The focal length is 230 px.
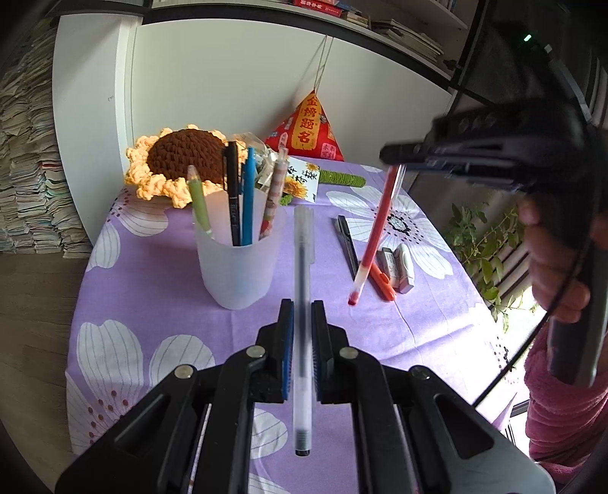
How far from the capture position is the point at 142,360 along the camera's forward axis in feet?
0.50

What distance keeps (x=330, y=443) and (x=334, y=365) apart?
0.14m

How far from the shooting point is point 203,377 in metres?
0.07

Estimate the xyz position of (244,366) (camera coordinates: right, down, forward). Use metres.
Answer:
(-0.021, 0.040, 0.071)

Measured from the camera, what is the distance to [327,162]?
49.4 centimetres

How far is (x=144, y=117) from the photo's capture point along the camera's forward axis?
1.471 feet

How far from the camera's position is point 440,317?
0.894ft

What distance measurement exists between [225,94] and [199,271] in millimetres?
506

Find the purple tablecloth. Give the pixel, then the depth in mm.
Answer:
[152,296], 198 mm

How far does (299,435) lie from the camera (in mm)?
85

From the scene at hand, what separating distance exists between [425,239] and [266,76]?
0.55m

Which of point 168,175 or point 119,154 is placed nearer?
point 168,175

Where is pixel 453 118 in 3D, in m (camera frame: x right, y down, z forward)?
(0.070, -0.061, 0.081)

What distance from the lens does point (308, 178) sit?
37.6 centimetres

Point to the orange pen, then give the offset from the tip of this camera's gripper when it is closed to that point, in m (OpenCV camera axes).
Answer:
[382, 282], offset (0.098, 0.009, 0.151)

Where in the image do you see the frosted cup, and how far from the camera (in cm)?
(238,262), 16.5 cm

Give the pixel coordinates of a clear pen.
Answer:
(302, 304)

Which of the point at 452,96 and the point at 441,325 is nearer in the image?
the point at 441,325

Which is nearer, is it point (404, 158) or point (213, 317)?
point (404, 158)

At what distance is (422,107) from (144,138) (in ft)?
2.77

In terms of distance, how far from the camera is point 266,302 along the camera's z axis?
0.23 m
